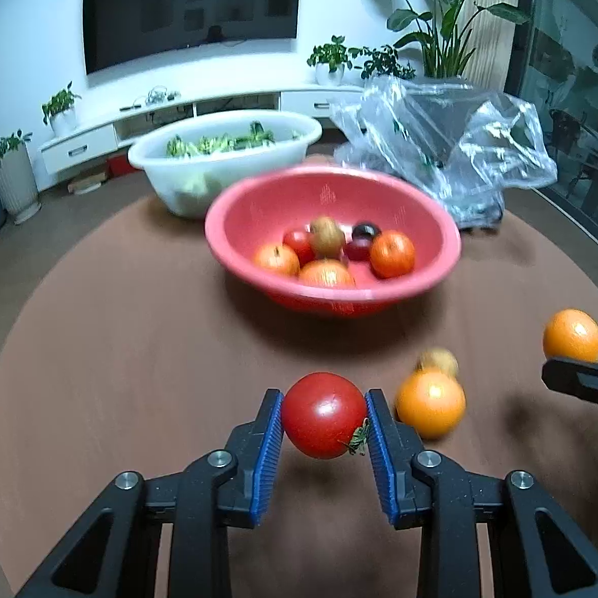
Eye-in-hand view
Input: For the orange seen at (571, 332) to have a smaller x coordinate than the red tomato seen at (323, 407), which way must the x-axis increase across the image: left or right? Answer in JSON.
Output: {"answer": "left"}
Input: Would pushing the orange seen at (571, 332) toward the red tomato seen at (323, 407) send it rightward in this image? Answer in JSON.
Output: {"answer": "no"}
